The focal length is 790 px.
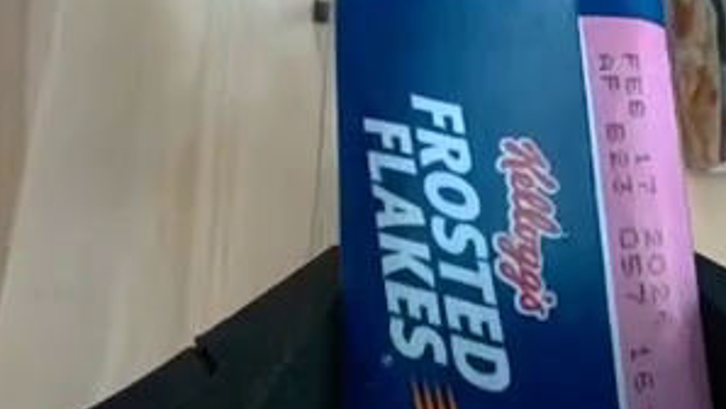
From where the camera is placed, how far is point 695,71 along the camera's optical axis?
21.7cm

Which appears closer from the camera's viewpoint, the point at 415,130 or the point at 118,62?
the point at 415,130

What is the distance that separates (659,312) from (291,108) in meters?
0.300

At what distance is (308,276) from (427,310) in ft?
0.059

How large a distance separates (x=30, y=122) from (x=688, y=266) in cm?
32.7

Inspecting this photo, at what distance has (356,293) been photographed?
3.36 inches

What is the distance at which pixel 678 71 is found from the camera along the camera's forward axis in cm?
22.6

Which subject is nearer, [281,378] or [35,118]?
[281,378]

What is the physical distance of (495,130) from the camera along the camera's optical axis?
0.086 metres

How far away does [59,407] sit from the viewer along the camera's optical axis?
0.332 meters

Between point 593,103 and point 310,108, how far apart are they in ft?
0.954

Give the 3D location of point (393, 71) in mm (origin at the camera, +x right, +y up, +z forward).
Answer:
(4, 15, 89)

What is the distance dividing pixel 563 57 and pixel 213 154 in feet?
0.943

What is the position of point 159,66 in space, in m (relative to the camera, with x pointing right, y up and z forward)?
(-0.092, 0.063, 0.366)

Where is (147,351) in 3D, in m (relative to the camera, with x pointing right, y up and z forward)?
(-0.088, -0.060, 0.340)

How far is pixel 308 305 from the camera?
0.282 feet

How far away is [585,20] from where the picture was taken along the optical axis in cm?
8.8

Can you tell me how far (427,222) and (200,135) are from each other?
11.38 inches

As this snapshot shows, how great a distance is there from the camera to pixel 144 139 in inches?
14.09

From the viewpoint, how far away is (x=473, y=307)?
0.083m

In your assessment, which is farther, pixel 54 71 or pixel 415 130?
pixel 54 71
